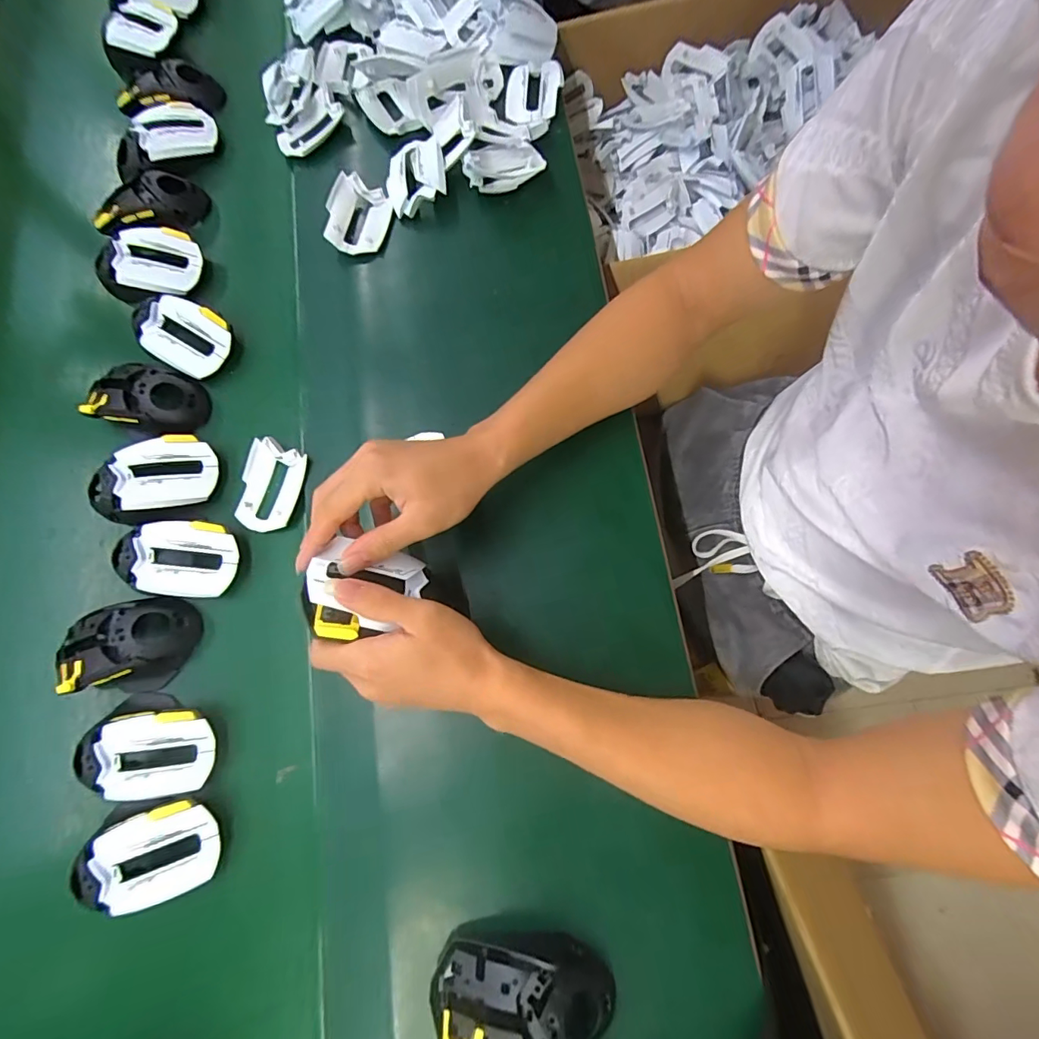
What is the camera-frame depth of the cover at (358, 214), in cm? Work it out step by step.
Opposite edges: (354, 173), (354, 256)
Real size parallel to the image plane ≈ 8.5 cm
Size in pixels = 256 − 173 = 83 px
Focal length ≈ 480 px
Distance from the camera = focal length × real size ÷ size in pixels = 480 × 8.5 ÷ 83 = 49.2 cm
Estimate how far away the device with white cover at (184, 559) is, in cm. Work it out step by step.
Opposite edges: (112, 559), (240, 559)
Real size parallel to the image plane ≈ 11.0 cm
Size in pixels = 240 − 112 = 128 px
Distance from the camera = focal length × real size ÷ size in pixels = 480 × 11.0 ÷ 128 = 41.2 cm
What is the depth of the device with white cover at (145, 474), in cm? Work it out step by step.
Opposite edges: (88, 497), (218, 458)
Real size parallel to the image plane ≈ 12.1 cm
Size in pixels = √((218 − 88)² + (497 − 458)²) = 136 px
Distance from the camera = focal length × real size ÷ size in pixels = 480 × 12.1 ÷ 136 = 42.7 cm
